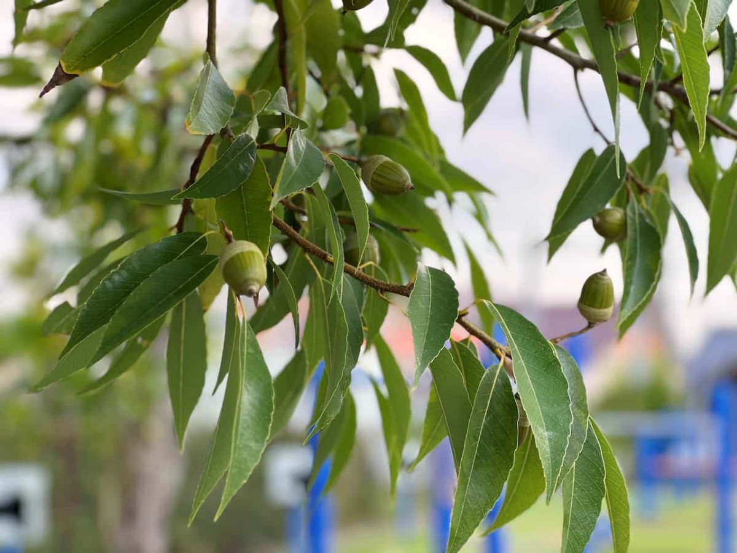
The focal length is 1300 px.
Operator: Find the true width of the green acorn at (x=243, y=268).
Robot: 0.6 inches
